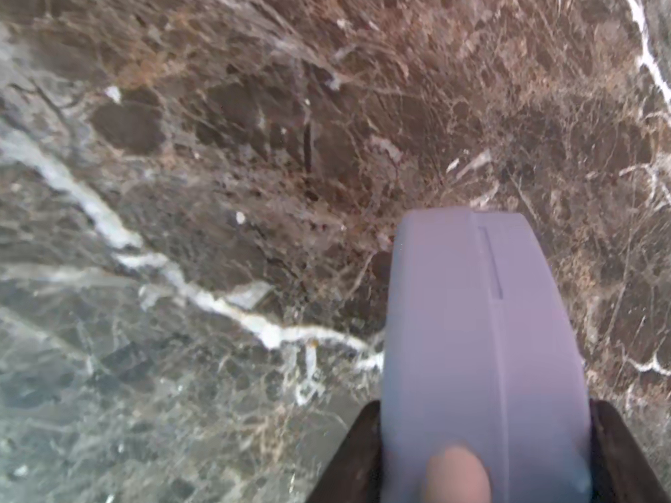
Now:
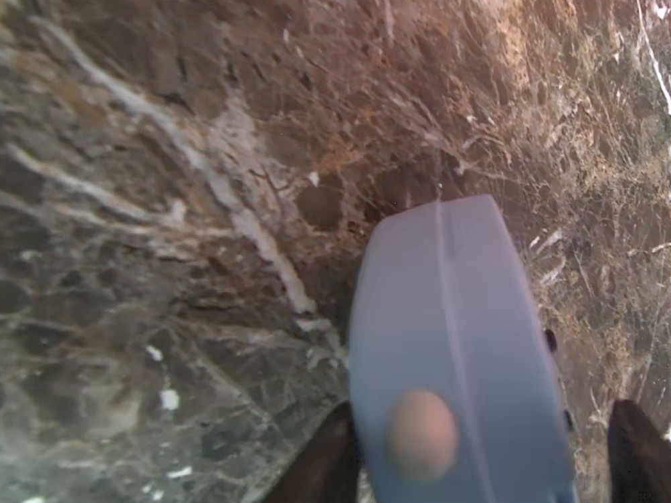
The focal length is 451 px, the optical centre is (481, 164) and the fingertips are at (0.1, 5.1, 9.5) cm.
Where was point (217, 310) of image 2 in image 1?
out of view
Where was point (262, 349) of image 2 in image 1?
[71, 288]
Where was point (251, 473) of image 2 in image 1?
[79, 420]
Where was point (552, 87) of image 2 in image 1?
out of view
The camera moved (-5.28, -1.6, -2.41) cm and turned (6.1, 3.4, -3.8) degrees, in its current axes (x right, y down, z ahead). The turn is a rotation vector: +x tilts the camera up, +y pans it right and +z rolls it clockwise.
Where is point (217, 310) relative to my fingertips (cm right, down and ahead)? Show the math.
Match in image 1: out of view, so can't triangulate
Depth ≈ 12.3 cm
Right of the camera ≈ -7.2 cm
Down from the camera ≈ 3.7 cm
From the fingertips = (right, down, depth) − fingertips = (-7.2, 3.7, 12.3) − (0.1, 5.1, 9.5) = (-7.3, -1.4, 2.8) cm
Is that point where the fingertips would close? no
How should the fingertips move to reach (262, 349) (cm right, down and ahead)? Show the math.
Match in image 1: (71, 288)
Lens distortion: small
With the camera's turn undone = (71, 288) rotated by (-6.1, -3.4, 3.8) degrees = (-6, 319)
Disparity in x = -6 − 262 = -268 px
Pixels from centre = -6 − 481 = -487 px
Depth = (focal length × move right − pixels from centre × move ahead) / disparity = (451 × (-5.28) − (-487) × (-2.41)) / (-268) = (-2381.28 − 1173.67) / (-268) = -3554.95 / (-268) = 13.3 cm
Right of the camera ≈ -6.4 cm
Down from the camera ≈ 5.0 cm
From the fingertips = (right, down, depth) − fingertips = (-6.4, 5.0, 13.3) − (0.1, 5.1, 9.5) = (-6.5, -0.1, 3.8) cm
Is that point where the fingertips would close? no
